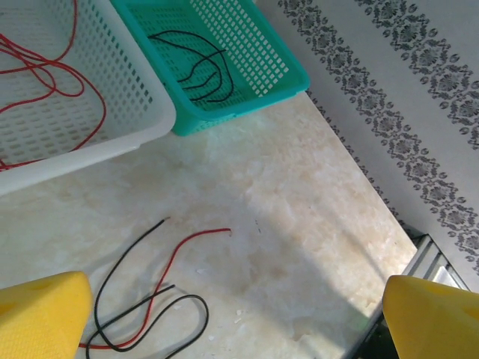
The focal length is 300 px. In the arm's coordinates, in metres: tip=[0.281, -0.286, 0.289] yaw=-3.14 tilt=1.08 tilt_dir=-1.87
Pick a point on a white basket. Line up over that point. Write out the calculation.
White basket: pixel (43, 129)
Where the gripper would land: (107, 337)
Offset right in the picture ≈ -0.124 m
Offset up in the picture ≈ 0.218 m
Picture right, in the arm's axes = (cos(yaw), sin(yaw)) = (cos(-3.14), sin(-3.14)) = (-1.000, -0.002)
Picture up, in the arm's axes = (-sin(yaw), cos(yaw)) = (0.002, -1.000)
Move = offset right * picture right + offset up * picture up = -0.124 * (-1.000, -0.002) + 0.218 * (0.002, -1.000) = (0.124, -0.218) m
New position = tip + move = (0.281, -0.286) + (0.124, -0.218) = (0.405, -0.504) m
Length of the move = sqrt(0.124^2 + (-0.218)^2) = 0.251 m
Lined up to begin with (within 0.02 m)? 0.251 >= 0.02, so no
